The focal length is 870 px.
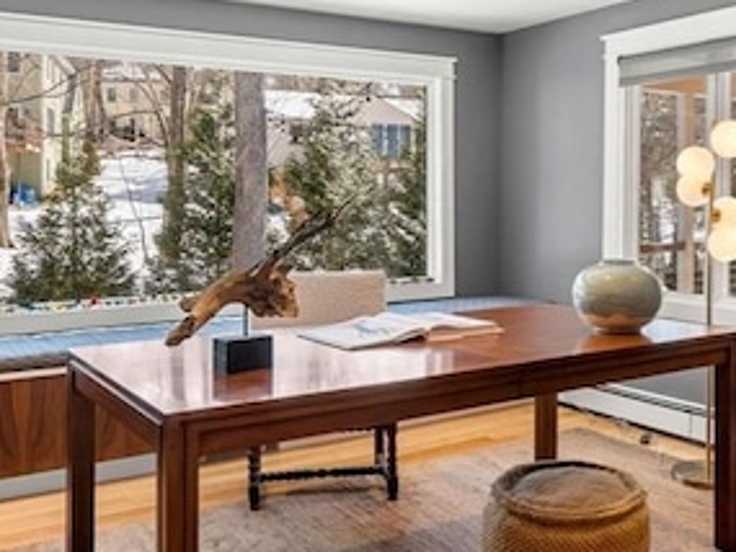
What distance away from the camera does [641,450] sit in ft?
13.6

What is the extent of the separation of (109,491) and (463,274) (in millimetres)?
2578

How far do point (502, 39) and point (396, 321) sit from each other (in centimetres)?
331

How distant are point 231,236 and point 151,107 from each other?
2.65 ft

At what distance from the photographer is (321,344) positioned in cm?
264

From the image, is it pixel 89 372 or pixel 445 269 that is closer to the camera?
pixel 89 372

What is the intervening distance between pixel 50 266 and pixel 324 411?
2839mm

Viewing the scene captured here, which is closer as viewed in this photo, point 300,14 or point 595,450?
point 595,450

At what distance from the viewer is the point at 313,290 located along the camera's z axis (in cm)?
371

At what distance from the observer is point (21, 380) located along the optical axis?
3796 millimetres

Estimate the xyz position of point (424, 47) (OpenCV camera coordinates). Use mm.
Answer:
(363, -1433, 5339)

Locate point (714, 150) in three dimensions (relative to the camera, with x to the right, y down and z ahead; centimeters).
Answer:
(155, -56, 371)

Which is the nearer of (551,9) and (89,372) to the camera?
(89,372)

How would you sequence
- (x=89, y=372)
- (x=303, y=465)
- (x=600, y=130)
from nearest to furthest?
(x=89, y=372), (x=303, y=465), (x=600, y=130)

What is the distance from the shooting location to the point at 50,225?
176 inches

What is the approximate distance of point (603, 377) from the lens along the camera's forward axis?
250 cm

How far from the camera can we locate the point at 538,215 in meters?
5.35

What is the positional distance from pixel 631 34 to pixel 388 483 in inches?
106

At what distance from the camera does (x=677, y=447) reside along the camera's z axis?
422cm

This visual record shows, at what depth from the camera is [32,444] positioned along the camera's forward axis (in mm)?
3839

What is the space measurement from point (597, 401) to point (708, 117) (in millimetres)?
1710

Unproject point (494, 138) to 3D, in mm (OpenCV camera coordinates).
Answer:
(845, -916, 5636)

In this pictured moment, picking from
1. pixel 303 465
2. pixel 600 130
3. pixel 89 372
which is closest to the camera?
pixel 89 372
